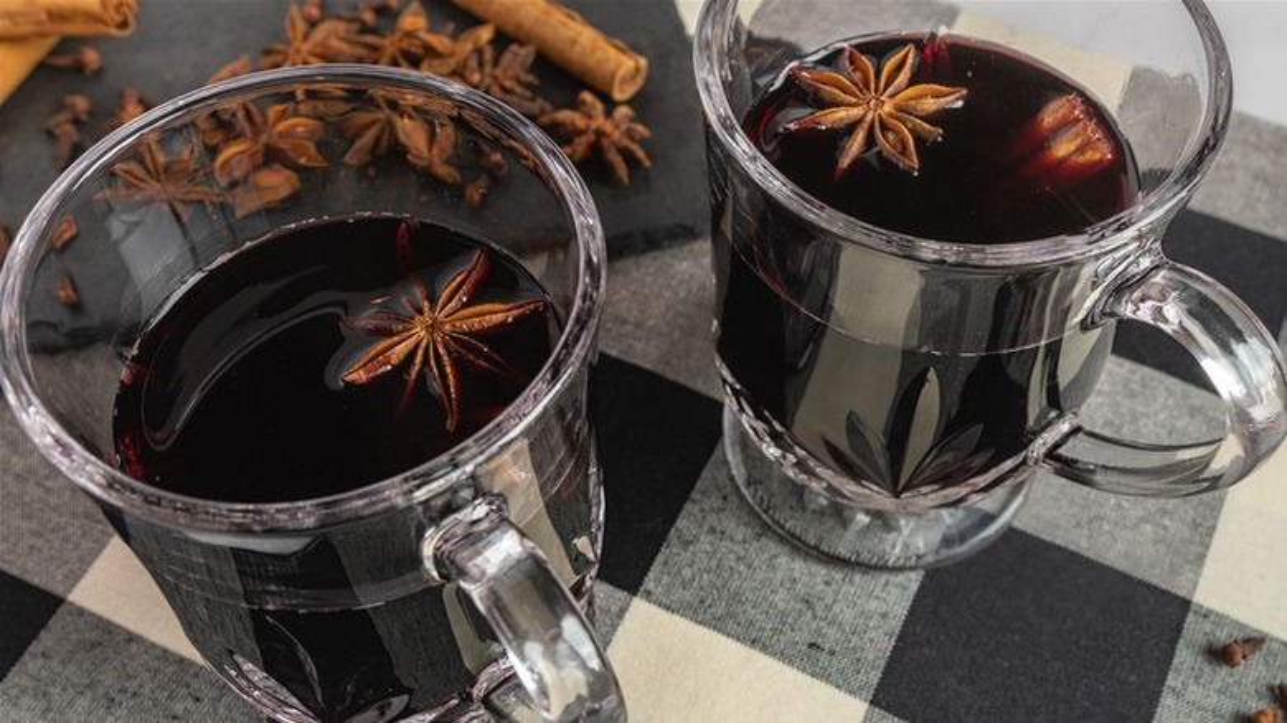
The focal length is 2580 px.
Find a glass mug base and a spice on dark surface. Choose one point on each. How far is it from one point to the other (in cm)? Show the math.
Glass mug base: at (860, 524), depth ≈ 42.6 cm
Spice on dark surface: at (601, 134), depth ≈ 46.5 cm
Offset across the image ≈ 8.1 cm
Depth offset = 46.5 − 42.6 = 3.9 cm
Straight-line distance = √(offset across the image² + depth offset²) = √(8.1² + 3.9²) = 9.0 cm
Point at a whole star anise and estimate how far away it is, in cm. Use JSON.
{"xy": [441, 335], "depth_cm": 36.9}
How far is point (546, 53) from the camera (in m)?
0.486
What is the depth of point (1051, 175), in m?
0.386
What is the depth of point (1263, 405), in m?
0.364
